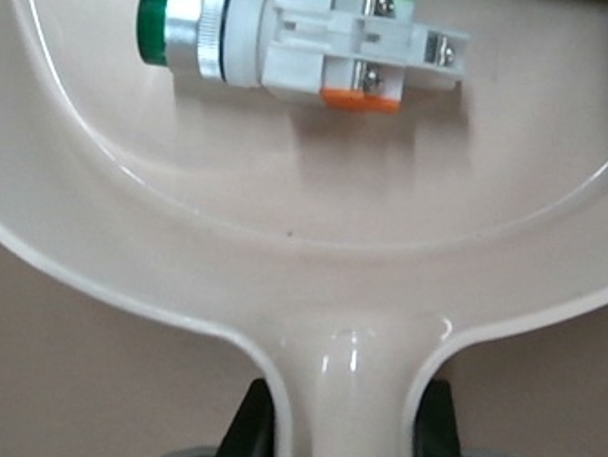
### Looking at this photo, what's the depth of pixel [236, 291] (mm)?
From the lens, pixel [236, 291] is about 180 mm away.

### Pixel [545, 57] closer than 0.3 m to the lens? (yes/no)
yes

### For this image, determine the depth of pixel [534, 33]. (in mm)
From the viewpoint of this photo, pixel [534, 33] is 201 mm away.

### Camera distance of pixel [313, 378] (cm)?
The range from the camera to pixel [313, 378] is 14.9 cm.

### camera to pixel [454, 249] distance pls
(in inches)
Measured from the camera, pixel [454, 249] is 8.0 in away.

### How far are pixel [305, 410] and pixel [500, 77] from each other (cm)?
distance from pixel [305, 410] to pixel [500, 77] is roughly 11.5 cm

